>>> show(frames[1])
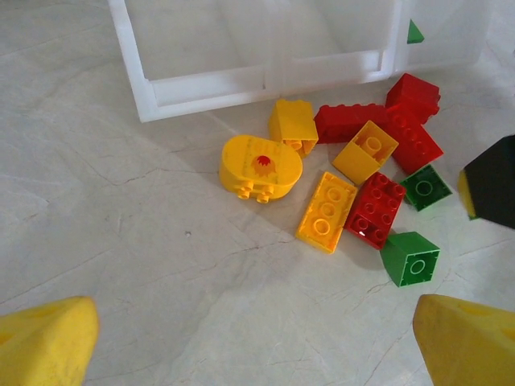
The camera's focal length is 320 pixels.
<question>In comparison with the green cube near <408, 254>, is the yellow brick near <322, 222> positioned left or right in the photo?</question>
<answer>Left.</answer>
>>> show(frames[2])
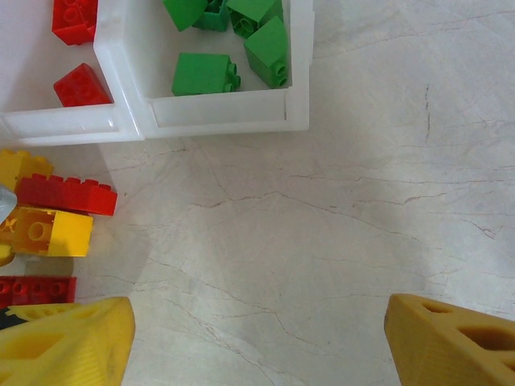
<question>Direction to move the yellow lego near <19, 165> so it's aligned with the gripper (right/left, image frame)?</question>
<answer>Right.</answer>
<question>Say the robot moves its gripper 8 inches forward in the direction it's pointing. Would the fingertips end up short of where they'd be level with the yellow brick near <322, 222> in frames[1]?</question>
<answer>No.</answer>
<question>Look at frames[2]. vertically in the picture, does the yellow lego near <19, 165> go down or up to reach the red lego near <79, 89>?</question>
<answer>Up.</answer>
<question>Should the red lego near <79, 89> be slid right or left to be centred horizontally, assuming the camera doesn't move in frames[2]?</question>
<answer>Right.</answer>
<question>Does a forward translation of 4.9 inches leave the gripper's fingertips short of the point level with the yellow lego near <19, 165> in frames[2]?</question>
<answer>Yes.</answer>
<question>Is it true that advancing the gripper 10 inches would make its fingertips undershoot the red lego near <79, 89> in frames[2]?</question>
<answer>No.</answer>
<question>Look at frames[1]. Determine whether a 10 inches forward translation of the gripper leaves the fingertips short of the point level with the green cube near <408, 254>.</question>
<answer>No.</answer>
